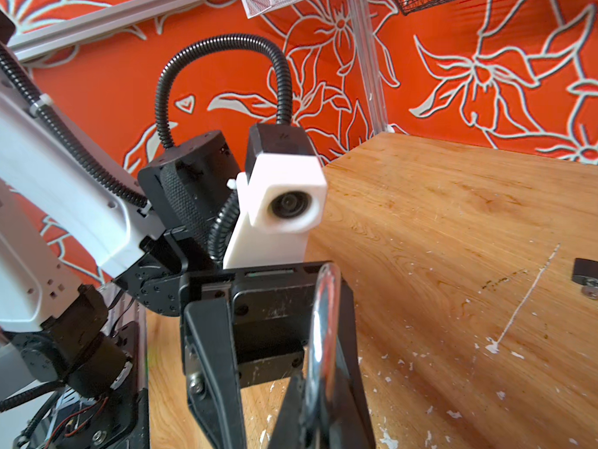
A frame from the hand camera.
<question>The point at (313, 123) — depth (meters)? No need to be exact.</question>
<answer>0.79 m.</answer>
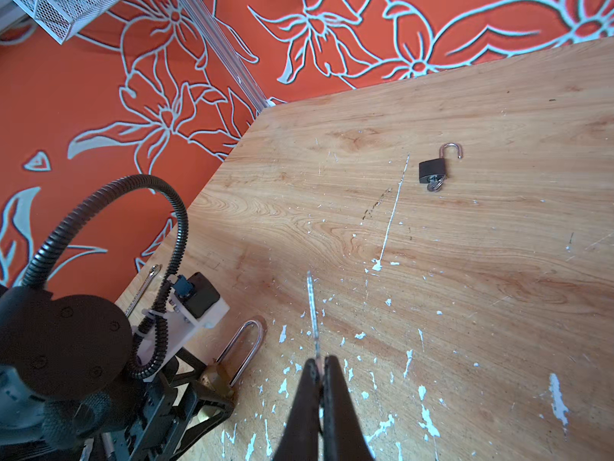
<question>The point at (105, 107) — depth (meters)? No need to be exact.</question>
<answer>0.59 m.</answer>
